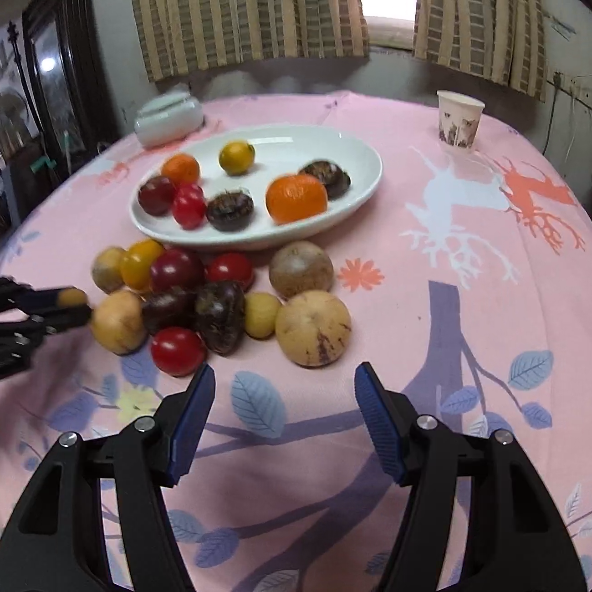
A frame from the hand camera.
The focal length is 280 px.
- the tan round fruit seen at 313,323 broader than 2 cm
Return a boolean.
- true
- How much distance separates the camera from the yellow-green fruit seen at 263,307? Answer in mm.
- 162 mm
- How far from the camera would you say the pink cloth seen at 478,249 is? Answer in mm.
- 193 mm
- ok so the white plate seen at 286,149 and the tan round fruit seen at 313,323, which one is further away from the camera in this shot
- the white plate
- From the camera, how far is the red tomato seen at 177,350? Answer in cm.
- 14.8 cm
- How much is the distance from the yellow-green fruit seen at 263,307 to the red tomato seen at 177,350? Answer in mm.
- 56 mm
